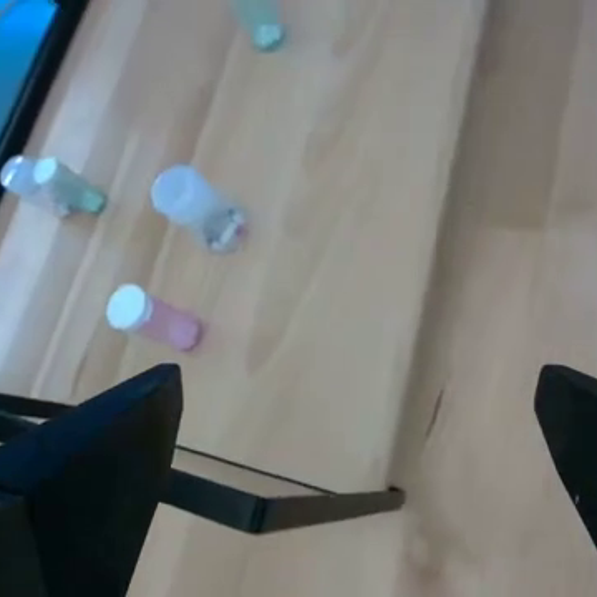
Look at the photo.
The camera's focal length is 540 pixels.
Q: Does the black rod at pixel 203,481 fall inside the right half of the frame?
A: no
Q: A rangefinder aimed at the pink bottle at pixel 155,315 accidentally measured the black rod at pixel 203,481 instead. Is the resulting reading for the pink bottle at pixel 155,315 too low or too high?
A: too low
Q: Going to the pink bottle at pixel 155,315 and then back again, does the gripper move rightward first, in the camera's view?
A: no
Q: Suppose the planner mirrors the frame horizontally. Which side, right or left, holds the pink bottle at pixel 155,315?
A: right
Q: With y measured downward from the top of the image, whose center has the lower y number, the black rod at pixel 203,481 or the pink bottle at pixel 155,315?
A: the pink bottle
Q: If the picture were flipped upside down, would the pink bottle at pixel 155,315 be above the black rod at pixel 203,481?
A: no
